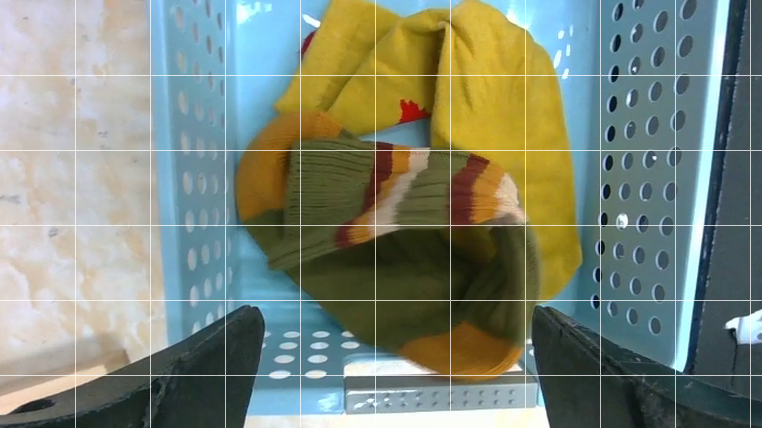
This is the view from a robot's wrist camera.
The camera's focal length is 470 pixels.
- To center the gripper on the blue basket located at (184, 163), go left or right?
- left
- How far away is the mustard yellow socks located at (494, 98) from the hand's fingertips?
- approx. 13.3 cm
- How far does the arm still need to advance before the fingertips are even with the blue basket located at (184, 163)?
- approx. 6.0 cm
